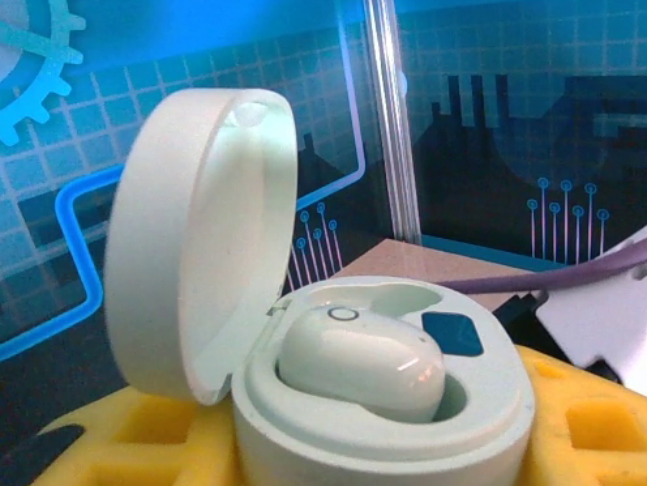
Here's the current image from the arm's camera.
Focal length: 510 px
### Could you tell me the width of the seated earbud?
Around 13 mm across.

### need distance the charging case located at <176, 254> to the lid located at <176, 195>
Around 7 mm, point to point.

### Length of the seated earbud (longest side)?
Around 23 mm long.

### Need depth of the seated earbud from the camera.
Approximately 68 mm.

